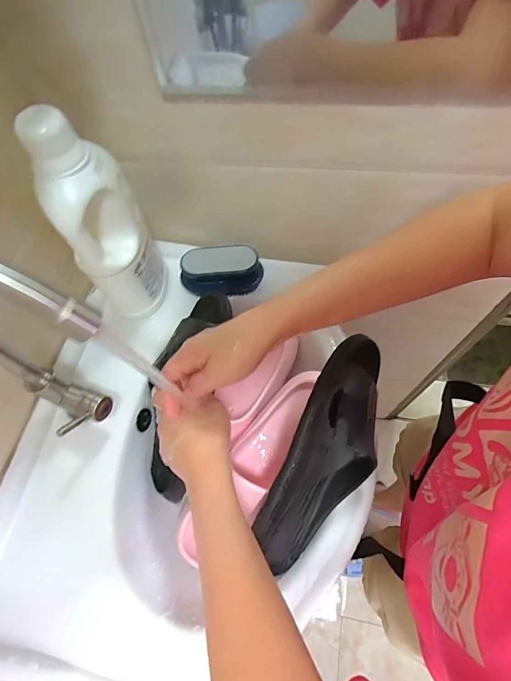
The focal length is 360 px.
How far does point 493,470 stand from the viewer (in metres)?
0.245

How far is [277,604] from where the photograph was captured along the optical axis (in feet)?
0.793

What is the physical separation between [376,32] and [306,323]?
2.075 feet

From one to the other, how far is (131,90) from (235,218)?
7.09 inches

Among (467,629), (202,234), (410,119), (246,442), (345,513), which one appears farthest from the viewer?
(202,234)

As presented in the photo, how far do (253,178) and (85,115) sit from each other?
188 millimetres

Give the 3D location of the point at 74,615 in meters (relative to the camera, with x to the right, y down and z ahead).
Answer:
(-0.179, 0.272, 0.356)

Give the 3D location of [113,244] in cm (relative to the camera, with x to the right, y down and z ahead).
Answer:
(-15.2, -10.3, 38.6)

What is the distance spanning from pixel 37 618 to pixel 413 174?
1.959 ft

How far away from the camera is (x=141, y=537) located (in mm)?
405

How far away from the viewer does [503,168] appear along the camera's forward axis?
1.220 feet

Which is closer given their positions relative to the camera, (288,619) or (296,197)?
(288,619)

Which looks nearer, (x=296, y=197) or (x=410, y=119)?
(x=410, y=119)

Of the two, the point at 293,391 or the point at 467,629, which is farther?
the point at 293,391

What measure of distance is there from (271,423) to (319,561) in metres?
0.150

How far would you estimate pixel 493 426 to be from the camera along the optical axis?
0.797 feet

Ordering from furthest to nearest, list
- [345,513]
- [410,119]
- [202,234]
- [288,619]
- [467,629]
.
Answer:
[202,234]
[345,513]
[410,119]
[288,619]
[467,629]

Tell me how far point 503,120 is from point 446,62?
10.8 cm

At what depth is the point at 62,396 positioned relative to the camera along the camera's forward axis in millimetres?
392

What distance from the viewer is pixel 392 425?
1.218 metres

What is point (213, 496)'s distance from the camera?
0.279 m

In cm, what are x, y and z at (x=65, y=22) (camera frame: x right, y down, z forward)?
(-15.9, -26.8, 30.4)

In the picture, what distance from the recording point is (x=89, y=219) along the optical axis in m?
0.356
